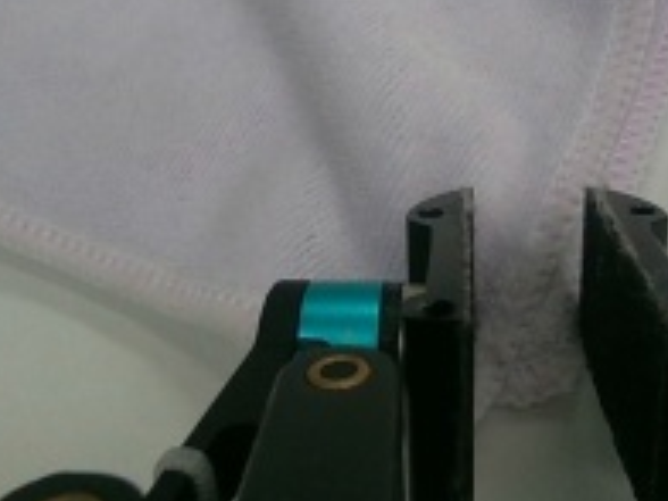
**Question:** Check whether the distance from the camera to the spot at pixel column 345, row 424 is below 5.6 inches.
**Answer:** yes

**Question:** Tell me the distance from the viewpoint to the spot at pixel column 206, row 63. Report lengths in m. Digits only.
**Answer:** 0.153

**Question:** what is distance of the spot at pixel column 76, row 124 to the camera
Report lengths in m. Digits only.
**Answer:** 0.154

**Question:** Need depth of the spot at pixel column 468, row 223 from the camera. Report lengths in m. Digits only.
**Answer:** 0.091

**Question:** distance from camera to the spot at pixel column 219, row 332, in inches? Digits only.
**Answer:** 4.4

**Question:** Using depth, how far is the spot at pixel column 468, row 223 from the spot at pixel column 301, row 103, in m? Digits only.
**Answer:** 0.059

